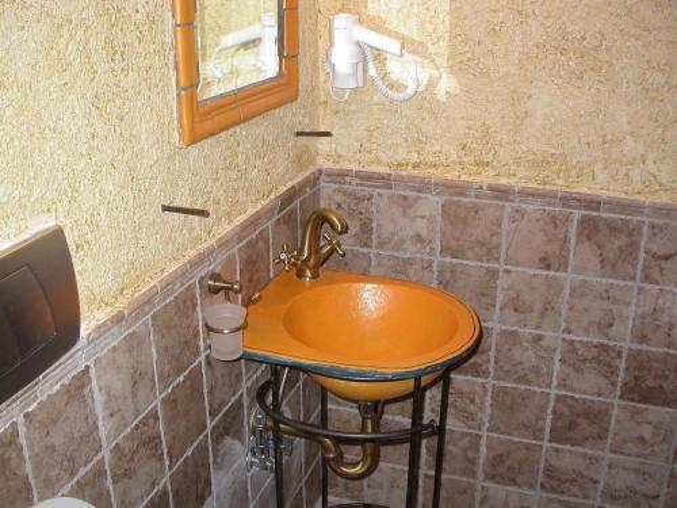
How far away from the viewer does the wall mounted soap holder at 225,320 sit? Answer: Depth: 202.4 centimetres.
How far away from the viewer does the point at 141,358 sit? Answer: Depth: 186.2 centimetres.
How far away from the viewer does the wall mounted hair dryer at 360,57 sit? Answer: Depth: 237.3 centimetres.
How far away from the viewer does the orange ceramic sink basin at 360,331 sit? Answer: Depth: 236.1 centimetres.
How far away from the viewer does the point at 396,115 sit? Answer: Depth: 244.7 centimetres.
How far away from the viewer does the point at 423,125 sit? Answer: Depth: 243.4 centimetres.
